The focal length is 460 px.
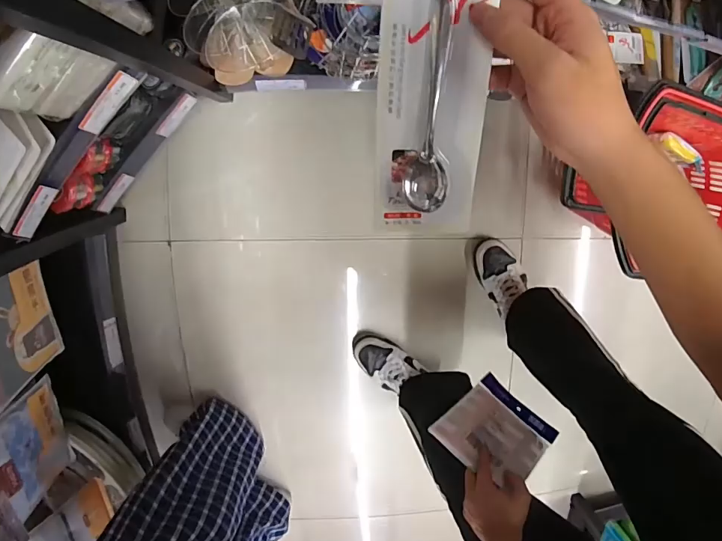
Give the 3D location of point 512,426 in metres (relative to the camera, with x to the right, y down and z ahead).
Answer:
(0.225, 0.244, 0.653)

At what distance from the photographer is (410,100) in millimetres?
255

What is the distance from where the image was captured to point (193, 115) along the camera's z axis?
0.881m

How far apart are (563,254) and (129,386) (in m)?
1.010

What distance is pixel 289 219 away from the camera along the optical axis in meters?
0.938

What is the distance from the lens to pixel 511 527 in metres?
0.492

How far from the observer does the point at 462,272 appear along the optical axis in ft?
3.287

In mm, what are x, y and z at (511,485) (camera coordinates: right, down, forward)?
(189, 292, 546)

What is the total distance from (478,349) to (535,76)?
0.864 meters

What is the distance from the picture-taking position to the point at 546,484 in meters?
1.128

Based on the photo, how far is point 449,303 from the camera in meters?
1.034

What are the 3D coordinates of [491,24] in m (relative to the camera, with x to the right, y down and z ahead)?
(0.063, -0.128, 0.207)

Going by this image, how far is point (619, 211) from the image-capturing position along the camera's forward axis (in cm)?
24.5

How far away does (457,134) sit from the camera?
0.870ft
